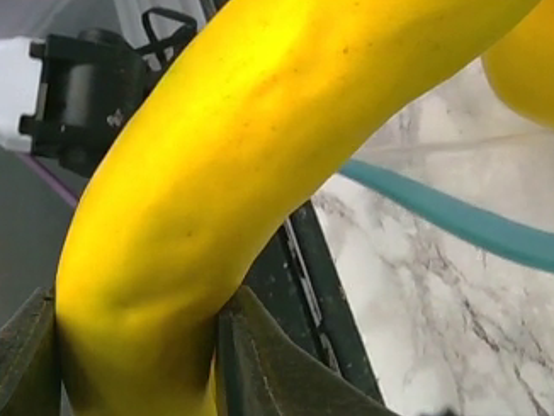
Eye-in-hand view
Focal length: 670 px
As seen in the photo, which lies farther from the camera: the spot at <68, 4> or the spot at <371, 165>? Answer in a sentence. Out of the spot at <68, 4> and the spot at <371, 165>, the one further from the camera is the spot at <68, 4>.
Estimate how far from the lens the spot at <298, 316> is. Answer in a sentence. Judging by eye, the spot at <298, 316> is 435 mm from the camera.
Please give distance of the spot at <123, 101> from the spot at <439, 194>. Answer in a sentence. Taking depth into account, the spot at <123, 101> and the spot at <439, 194> are 193 mm apart.
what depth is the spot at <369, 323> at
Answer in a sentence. Seen from the camera, the spot at <369, 323> lies at a depth of 400 mm.
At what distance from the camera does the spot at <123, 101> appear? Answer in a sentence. The distance from the camera to the spot at <123, 101> is 404 mm.
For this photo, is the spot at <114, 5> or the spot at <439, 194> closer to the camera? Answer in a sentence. Between the spot at <439, 194> and the spot at <114, 5>, the nearer to the camera turns out to be the spot at <439, 194>.
